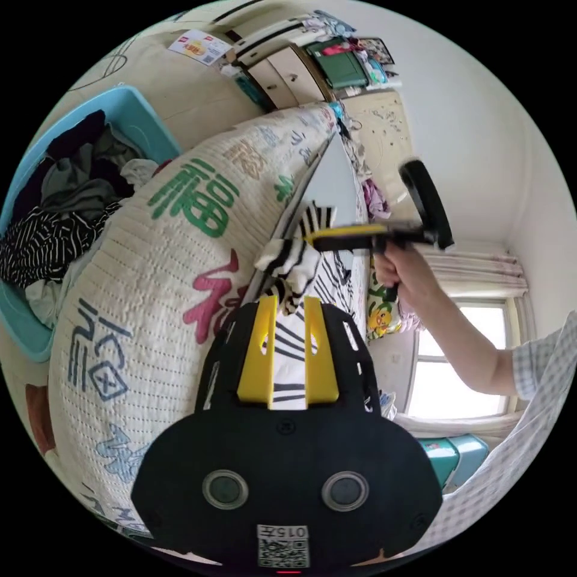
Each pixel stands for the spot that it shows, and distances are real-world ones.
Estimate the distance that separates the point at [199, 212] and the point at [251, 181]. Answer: 10.4 centimetres
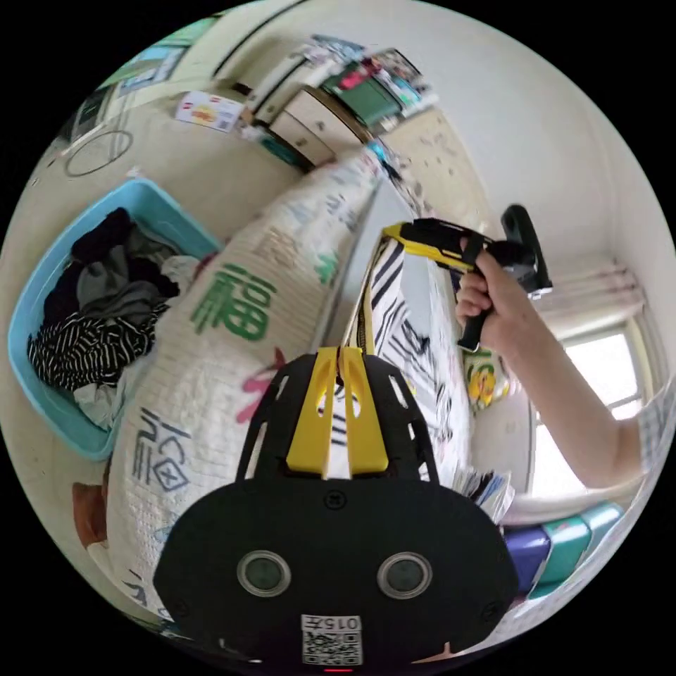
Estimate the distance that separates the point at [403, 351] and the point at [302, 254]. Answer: 28.7 centimetres
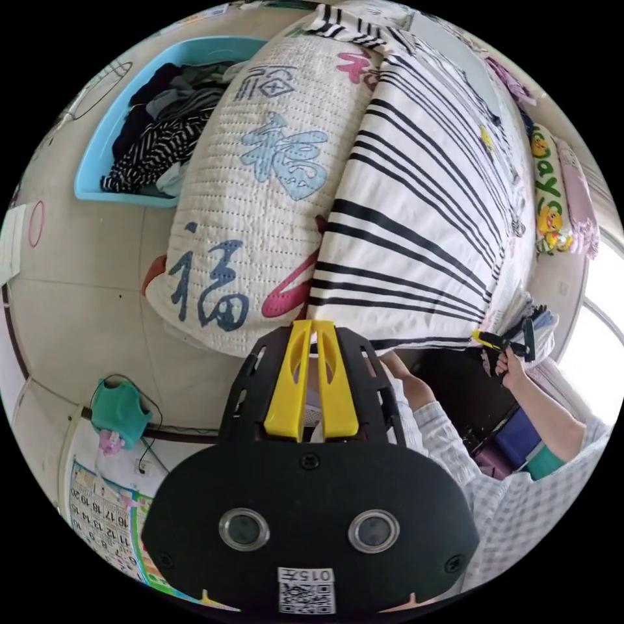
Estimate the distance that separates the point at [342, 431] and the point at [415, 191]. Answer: 25.3 centimetres
